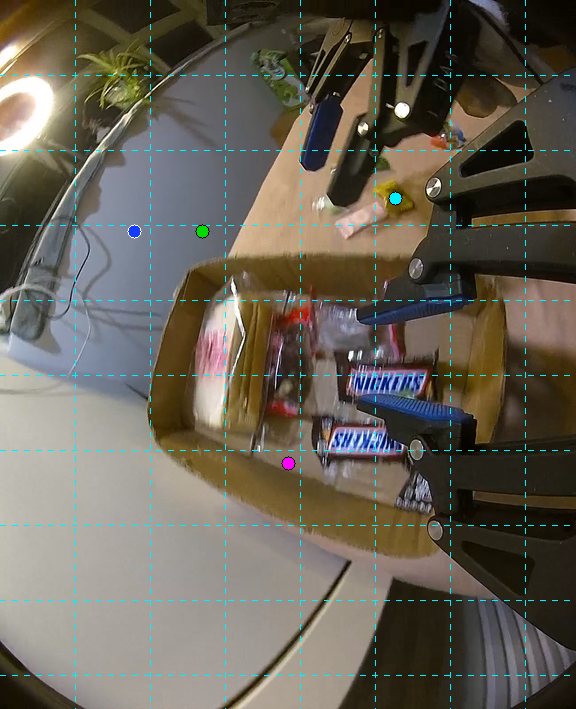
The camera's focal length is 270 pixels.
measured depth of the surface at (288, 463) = 213 mm
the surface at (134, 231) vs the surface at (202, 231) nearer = the surface at (134, 231)
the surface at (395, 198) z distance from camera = 209 mm
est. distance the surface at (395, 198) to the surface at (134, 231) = 561 mm
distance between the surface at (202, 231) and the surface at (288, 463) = 670 mm
